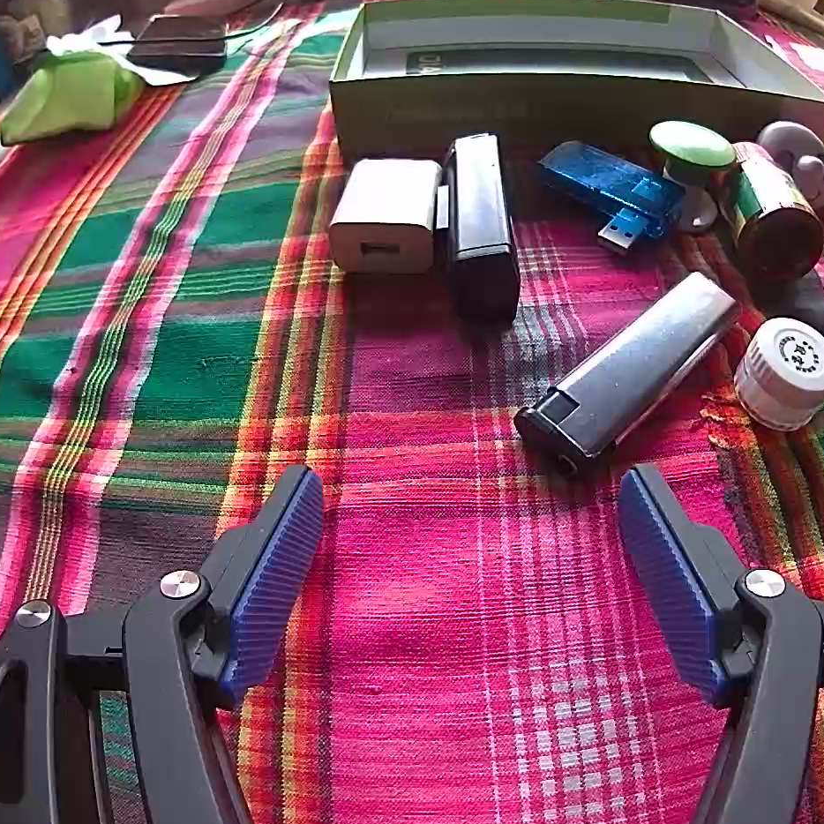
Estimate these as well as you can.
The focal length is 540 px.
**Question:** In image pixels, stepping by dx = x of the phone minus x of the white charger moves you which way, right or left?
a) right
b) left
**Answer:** b

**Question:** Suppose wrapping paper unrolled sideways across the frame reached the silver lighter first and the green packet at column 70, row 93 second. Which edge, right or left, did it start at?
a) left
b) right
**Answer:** b

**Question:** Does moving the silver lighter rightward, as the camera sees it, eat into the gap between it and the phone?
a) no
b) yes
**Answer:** a

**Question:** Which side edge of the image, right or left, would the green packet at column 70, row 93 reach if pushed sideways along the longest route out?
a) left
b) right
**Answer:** b

